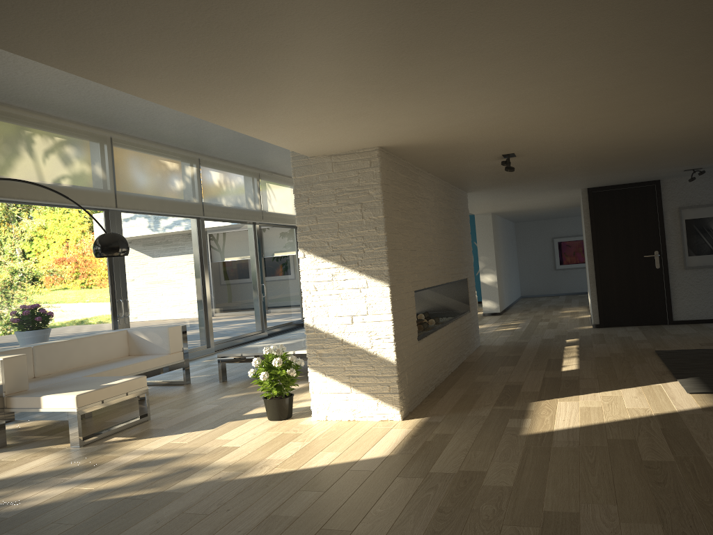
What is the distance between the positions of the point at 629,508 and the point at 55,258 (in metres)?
6.17

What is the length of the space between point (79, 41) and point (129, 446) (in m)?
3.06

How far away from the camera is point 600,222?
858 cm

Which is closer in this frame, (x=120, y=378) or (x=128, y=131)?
(x=120, y=378)

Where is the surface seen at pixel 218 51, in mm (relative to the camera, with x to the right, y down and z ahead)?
(-518, -781, 2324)

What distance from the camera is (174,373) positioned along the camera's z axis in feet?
25.0

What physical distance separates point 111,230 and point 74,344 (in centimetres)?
197

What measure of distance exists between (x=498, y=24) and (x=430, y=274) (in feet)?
11.3

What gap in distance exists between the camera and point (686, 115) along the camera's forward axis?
13.8ft

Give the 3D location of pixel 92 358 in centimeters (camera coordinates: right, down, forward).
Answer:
(-264, 99, 616)

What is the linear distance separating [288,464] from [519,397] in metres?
2.05

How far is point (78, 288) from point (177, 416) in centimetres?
269

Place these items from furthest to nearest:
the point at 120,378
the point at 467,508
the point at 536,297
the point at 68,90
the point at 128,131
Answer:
the point at 536,297, the point at 128,131, the point at 68,90, the point at 120,378, the point at 467,508

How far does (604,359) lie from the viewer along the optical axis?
6.10 meters

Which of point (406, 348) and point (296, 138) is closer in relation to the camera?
point (296, 138)

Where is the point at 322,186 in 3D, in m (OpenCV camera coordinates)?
(-0.25, -0.54, 4.54)

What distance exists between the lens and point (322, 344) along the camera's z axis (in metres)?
4.57

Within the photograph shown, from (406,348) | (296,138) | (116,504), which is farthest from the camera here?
(406,348)

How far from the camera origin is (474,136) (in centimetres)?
434

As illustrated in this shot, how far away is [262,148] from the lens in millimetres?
9423

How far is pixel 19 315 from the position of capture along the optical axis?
625 cm

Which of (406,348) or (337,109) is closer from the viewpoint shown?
(337,109)

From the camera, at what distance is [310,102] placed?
10.2 feet
